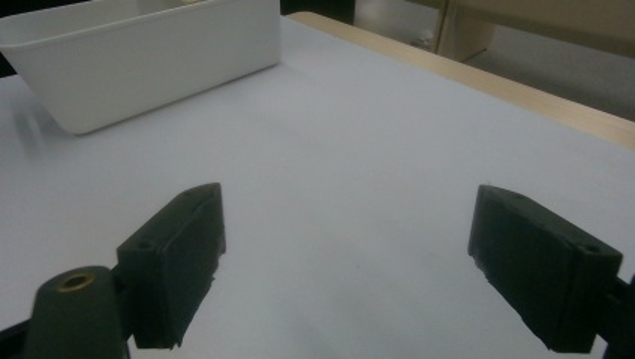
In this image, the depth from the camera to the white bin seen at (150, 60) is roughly 13 in.
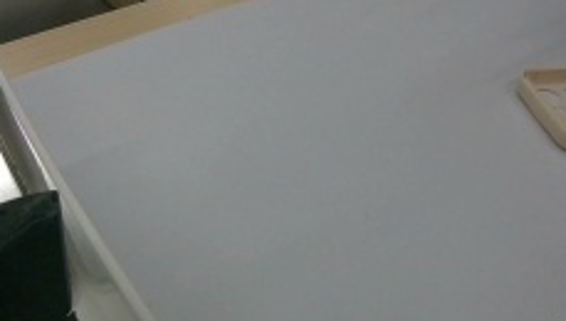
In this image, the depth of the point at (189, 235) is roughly 10 in.
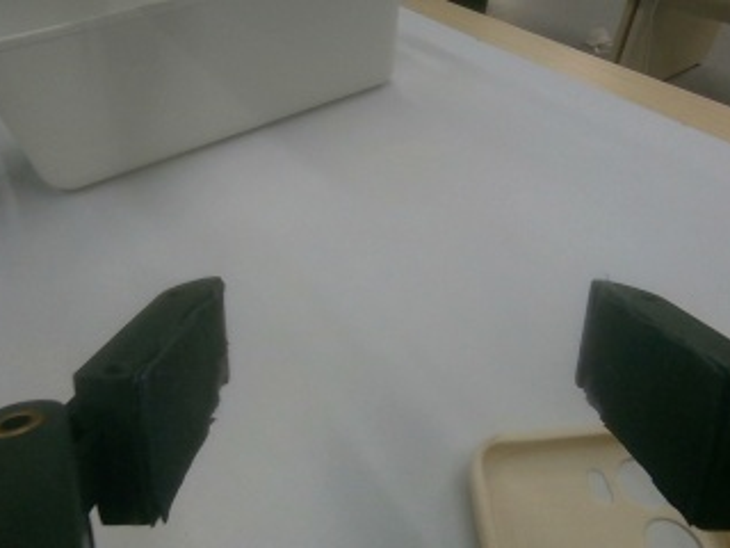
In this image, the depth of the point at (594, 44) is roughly 83 in.
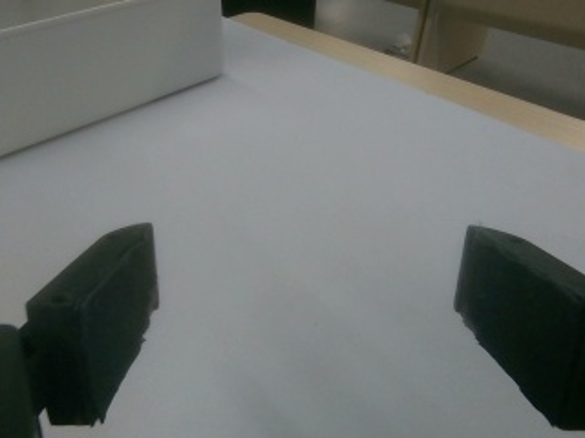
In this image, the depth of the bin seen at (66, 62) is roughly 12 in.
